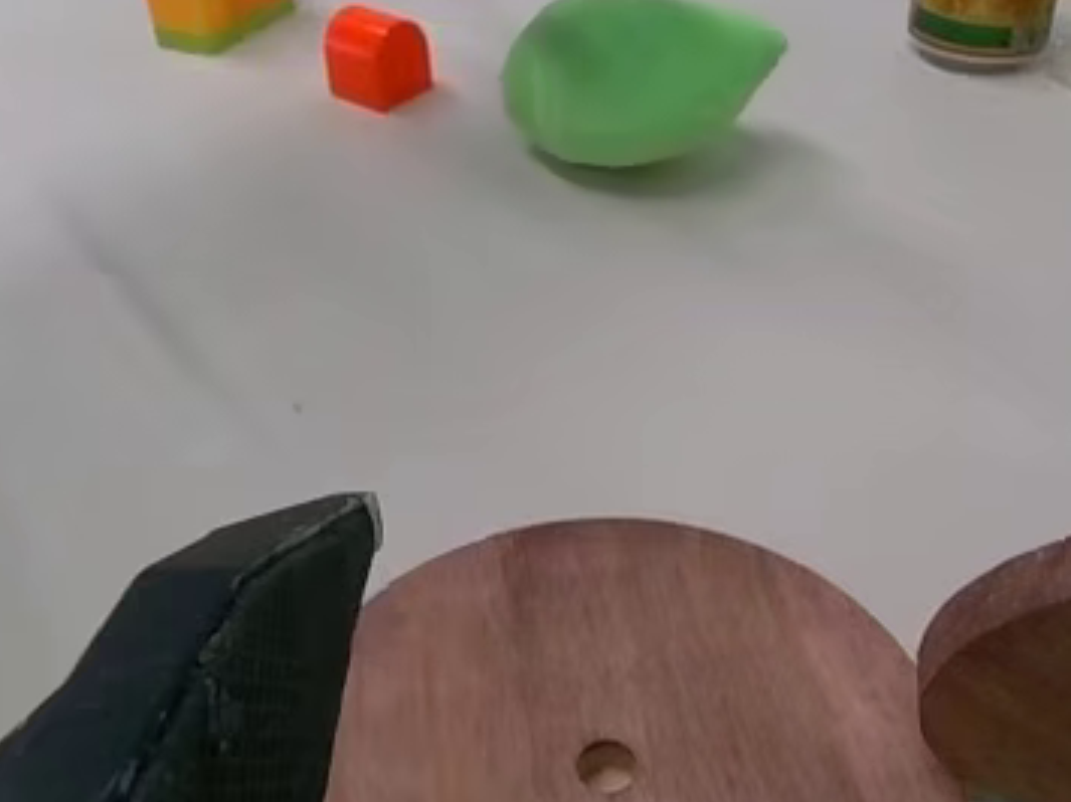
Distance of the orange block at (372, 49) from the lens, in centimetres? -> 48.0 centimetres
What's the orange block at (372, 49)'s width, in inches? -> 1.6 inches
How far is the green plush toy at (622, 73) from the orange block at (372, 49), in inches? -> 4.9 inches
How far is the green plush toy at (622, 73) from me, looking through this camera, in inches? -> 16.4 inches
